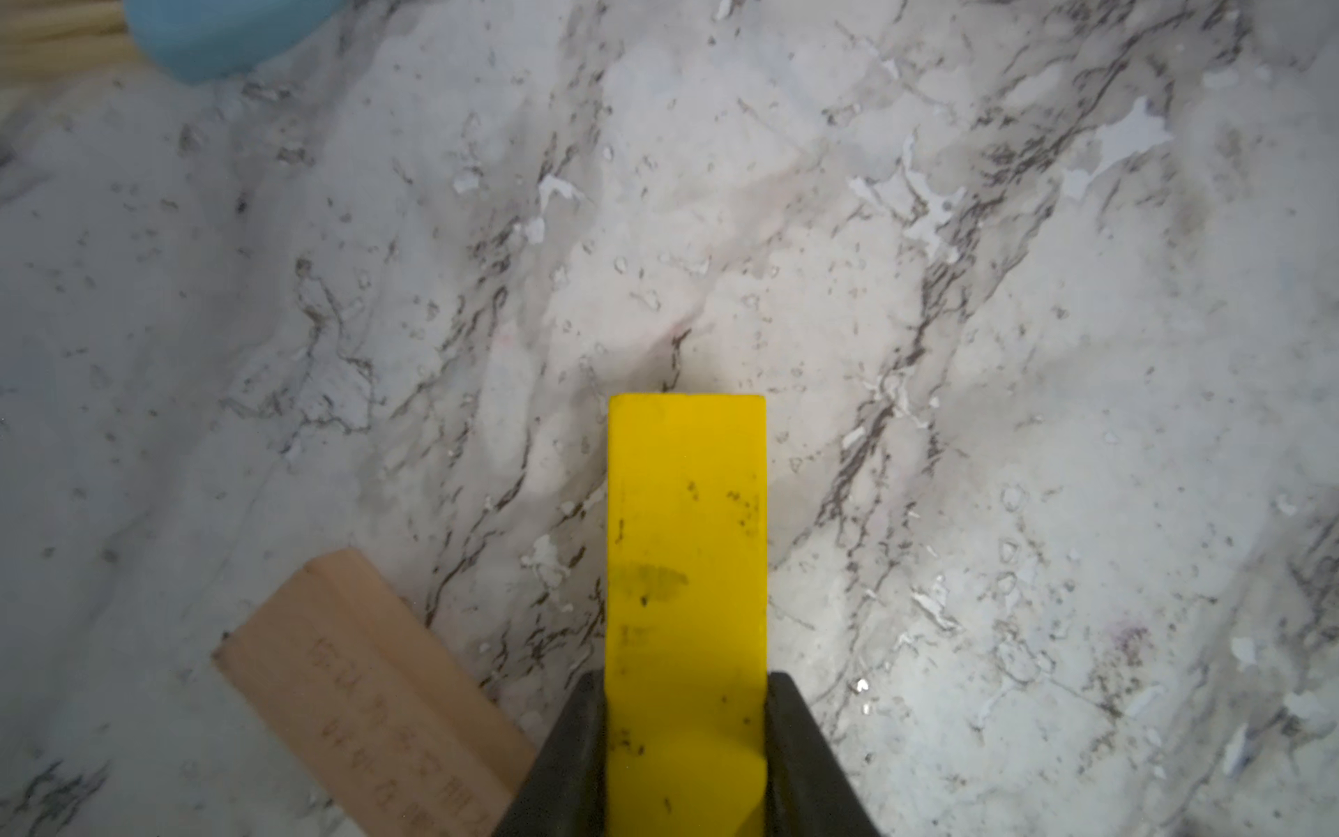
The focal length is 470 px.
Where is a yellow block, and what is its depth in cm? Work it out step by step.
Position in the image: (685, 646)
Opposite edges: (608, 615), (765, 616)
Apparent span = √((765 − 608)² + (616 − 615)²) = 157 px
Actual span ≈ 2.7 cm
Depth = focal length × actual span / apparent span = 470 × 2.7 / 157 = 8.1 cm
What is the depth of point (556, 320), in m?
0.106
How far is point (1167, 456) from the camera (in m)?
0.114
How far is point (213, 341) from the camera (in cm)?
10.1
